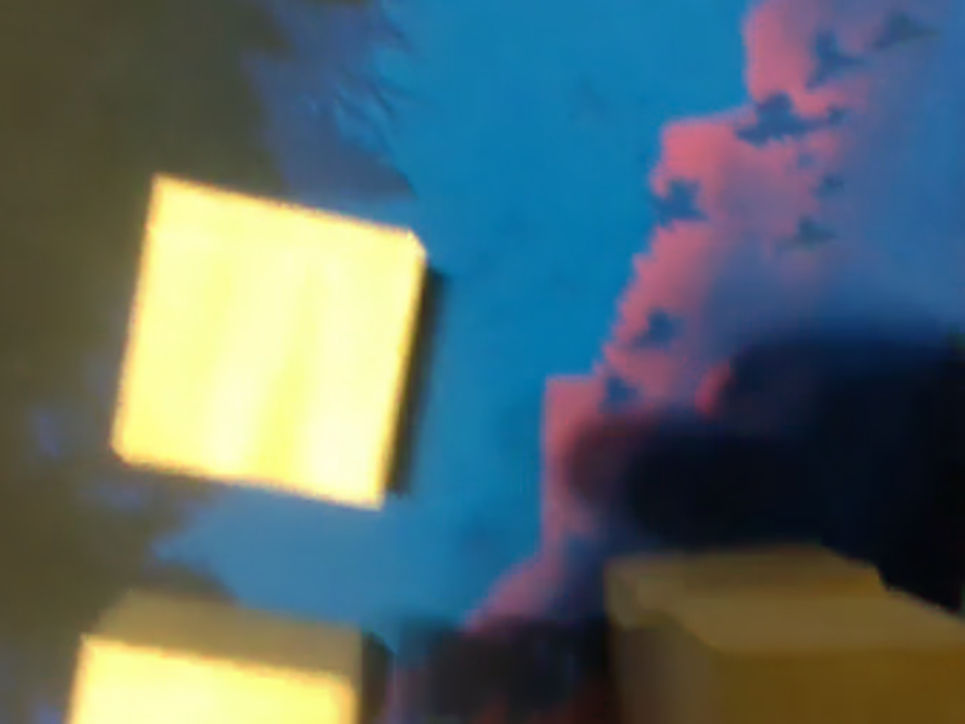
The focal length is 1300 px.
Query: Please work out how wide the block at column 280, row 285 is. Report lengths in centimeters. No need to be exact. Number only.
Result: 6
